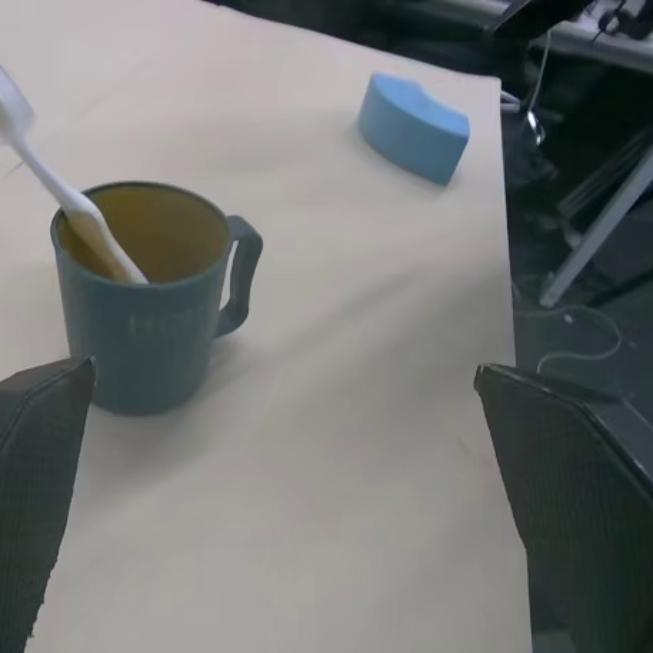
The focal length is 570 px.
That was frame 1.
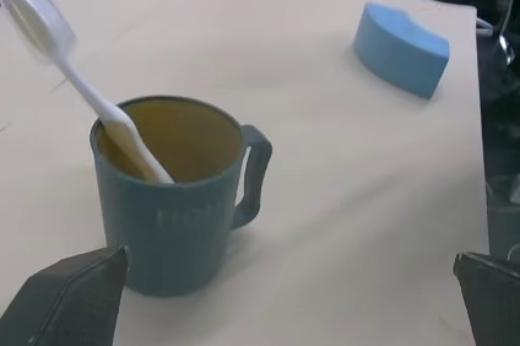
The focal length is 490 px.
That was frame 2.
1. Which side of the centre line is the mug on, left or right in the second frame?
left
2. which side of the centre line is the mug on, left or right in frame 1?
left
